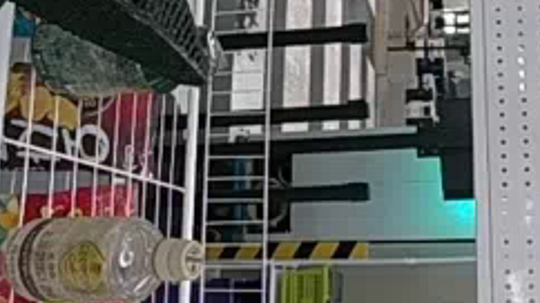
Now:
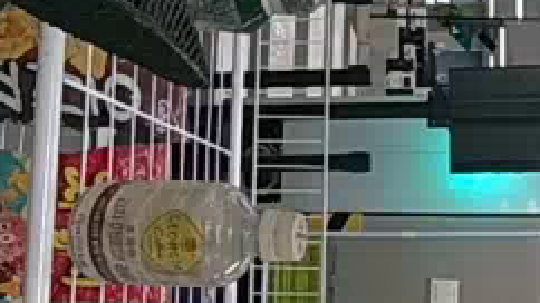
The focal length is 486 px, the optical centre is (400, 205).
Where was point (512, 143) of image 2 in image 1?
hidden
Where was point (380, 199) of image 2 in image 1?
[386, 227]
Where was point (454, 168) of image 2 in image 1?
[446, 195]
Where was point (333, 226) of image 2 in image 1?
[340, 254]
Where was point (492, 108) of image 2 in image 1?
hidden
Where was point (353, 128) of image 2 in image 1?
[354, 159]
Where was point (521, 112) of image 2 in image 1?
hidden
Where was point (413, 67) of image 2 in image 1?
[433, 97]
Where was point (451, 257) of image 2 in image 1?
[456, 282]
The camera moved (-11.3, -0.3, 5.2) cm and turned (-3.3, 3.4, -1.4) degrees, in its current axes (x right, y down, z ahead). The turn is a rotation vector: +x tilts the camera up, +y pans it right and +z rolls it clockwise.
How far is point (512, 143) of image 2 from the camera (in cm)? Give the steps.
Match in image 1: hidden, so can't triangulate
Depth: about 148.3 cm
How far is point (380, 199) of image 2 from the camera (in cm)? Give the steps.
Match in image 1: (386, 227)
Lens distortion: small
Corrected for the turn = (386, 227) rotated by (3.3, -3.4, 1.4) degrees = (357, 198)
Shift in x = 357 - 380 = -23 px
Pixels from centre = 357 - 400 = -43 px
Depth = (focal length * move right - pixels from centre * move ahead) / shift = (486 * (-11.3) - (-43) * 5.2) / (-23) = (-5491.8 - (-223.6)) / (-23) = -5268.2 / (-23) = 229.1 cm
